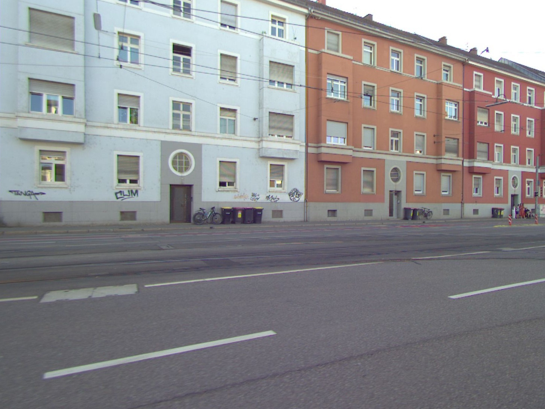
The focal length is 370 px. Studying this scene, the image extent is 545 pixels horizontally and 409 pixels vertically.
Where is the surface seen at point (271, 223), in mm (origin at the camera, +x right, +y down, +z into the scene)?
(-27, 1211, 24133)

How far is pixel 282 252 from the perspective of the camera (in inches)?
394

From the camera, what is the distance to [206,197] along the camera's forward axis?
24000 millimetres

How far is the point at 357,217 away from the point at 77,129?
2009cm

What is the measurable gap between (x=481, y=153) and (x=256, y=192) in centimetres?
2493

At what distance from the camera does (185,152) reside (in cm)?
2335

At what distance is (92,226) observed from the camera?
20475mm

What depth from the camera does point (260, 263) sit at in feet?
26.7

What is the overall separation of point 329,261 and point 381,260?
1.22 meters

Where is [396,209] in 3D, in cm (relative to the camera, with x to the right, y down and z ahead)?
(1094, 43, 3183)

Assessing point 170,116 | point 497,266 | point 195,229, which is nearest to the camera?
point 497,266

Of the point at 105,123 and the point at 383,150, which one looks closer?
the point at 105,123

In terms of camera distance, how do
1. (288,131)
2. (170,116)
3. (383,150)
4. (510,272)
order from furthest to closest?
1. (383,150)
2. (288,131)
3. (170,116)
4. (510,272)

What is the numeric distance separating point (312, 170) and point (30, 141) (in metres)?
17.3

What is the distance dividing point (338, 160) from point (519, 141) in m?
26.1

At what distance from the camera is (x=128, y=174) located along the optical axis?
22.2 m

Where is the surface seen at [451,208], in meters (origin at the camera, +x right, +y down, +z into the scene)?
(17.43, 0.36, 34.67)

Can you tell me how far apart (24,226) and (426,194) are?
30.0 metres

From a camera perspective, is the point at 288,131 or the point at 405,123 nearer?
the point at 288,131

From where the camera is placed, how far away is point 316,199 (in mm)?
27709

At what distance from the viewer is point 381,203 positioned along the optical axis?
1207 inches

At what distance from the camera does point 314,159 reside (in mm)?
27618
